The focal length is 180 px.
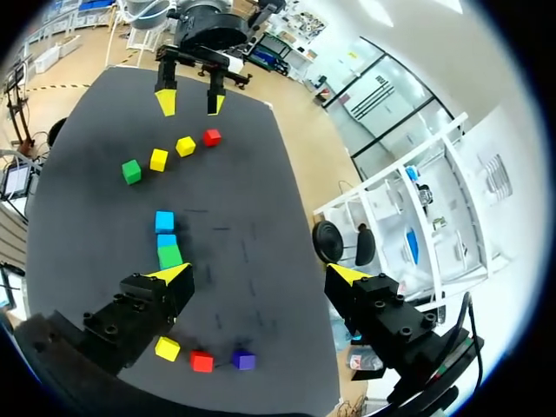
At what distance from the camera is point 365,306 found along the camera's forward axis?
0.063 meters

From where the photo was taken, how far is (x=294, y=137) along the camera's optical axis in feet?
7.680

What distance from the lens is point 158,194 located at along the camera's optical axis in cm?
30.8

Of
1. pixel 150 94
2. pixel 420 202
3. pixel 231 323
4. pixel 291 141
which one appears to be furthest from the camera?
pixel 291 141

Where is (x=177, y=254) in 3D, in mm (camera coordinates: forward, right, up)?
(232, -123, -74)

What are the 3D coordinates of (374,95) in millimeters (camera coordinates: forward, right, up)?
(2806, 2265, 2175)

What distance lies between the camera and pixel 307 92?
12.684ft

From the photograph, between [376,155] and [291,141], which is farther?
[376,155]

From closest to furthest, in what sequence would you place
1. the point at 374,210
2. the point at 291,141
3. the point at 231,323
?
1. the point at 231,323
2. the point at 374,210
3. the point at 291,141

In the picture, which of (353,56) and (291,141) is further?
(353,56)

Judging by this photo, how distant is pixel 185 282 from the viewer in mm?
89

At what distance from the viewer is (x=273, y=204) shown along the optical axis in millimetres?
467

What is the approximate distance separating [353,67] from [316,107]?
148.8cm

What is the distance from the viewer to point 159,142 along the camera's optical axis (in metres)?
0.349

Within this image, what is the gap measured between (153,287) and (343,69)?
4998 millimetres

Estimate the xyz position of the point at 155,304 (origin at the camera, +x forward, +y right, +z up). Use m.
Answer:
(0.056, -0.044, -0.042)

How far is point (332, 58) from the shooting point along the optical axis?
338.5 cm

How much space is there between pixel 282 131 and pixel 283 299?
86.68 inches

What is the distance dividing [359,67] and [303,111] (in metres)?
2.037

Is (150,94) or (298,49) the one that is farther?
(298,49)

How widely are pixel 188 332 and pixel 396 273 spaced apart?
162.4 cm

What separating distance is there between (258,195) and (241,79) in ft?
7.157

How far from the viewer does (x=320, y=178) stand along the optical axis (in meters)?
2.234
